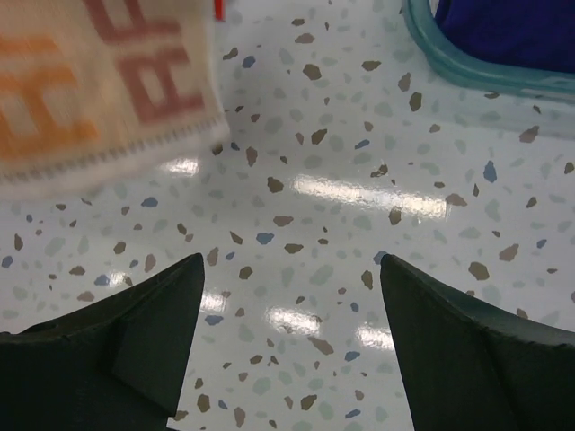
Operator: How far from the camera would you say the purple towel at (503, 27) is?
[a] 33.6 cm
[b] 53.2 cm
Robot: [a]
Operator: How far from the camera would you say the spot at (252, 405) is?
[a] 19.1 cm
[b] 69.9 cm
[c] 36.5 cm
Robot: [c]
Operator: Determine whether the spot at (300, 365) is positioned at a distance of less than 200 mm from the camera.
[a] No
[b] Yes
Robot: [a]
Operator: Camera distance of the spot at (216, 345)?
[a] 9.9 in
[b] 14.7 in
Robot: [b]
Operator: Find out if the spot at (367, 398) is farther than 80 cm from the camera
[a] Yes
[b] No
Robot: [b]
